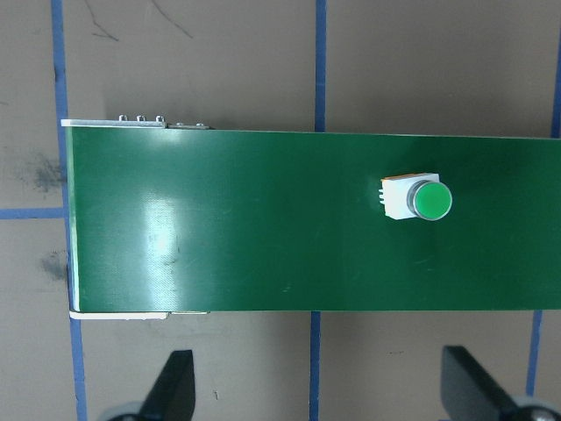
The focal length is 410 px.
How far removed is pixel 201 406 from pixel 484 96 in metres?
0.43

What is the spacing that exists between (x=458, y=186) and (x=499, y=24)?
17.7 cm

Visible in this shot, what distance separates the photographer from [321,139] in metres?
0.33

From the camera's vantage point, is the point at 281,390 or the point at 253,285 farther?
the point at 281,390

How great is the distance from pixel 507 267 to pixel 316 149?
7.85 inches

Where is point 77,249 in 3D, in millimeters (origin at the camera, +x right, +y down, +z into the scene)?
(-168, 34, 327)

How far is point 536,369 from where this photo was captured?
0.44m

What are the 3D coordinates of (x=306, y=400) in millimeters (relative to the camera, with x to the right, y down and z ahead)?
(22, 204, 429)

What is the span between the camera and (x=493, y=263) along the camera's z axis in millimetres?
354

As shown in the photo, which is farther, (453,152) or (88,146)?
(453,152)

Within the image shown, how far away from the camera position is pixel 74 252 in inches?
12.90

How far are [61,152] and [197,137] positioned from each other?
153 mm

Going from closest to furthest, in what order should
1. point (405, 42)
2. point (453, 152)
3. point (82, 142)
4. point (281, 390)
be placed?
point (82, 142) → point (453, 152) → point (405, 42) → point (281, 390)

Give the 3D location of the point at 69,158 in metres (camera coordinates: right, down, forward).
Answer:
(-0.169, -0.039, 0.318)

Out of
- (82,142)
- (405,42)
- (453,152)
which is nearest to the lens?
(82,142)

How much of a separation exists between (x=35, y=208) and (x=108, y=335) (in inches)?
5.63

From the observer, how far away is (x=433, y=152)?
33.9cm

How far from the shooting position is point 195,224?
33.3 cm

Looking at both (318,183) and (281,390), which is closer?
(318,183)

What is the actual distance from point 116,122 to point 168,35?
11.3cm

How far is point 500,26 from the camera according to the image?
0.39 meters

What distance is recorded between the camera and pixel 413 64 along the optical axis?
0.39 metres

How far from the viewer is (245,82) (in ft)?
1.26
